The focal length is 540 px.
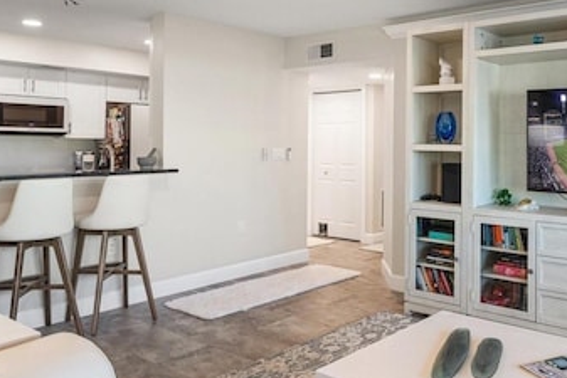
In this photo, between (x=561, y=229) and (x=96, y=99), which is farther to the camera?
(x=96, y=99)

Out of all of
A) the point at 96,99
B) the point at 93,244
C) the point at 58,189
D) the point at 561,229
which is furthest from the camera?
the point at 96,99

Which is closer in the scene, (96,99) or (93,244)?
(93,244)

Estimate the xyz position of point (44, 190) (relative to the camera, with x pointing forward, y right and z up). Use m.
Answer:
(3.54, -1.37, 0.01)

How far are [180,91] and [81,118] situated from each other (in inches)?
86.0

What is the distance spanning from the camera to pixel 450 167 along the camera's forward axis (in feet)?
12.0

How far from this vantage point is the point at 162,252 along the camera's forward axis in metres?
4.61

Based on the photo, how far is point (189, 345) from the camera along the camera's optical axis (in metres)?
3.53

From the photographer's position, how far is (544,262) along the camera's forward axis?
10.1ft

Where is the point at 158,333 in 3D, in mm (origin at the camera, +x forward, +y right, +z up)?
(3775, -759, -912)

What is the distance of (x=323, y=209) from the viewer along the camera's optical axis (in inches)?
279

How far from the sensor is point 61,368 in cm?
174

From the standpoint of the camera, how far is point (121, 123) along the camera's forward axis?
628cm

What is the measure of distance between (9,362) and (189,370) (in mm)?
1521

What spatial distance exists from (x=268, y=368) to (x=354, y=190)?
378cm

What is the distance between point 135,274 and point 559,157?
310 cm

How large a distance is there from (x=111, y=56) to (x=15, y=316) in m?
3.37

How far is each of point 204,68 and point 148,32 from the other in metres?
0.95

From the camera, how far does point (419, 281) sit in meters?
3.77

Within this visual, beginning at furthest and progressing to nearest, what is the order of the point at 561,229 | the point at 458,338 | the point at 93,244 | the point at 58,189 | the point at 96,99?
the point at 96,99, the point at 93,244, the point at 58,189, the point at 561,229, the point at 458,338

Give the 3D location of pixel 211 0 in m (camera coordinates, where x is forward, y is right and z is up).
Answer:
(3.95, -0.50, 1.36)

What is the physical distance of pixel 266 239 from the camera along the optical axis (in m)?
5.31

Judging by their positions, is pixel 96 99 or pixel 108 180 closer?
pixel 108 180
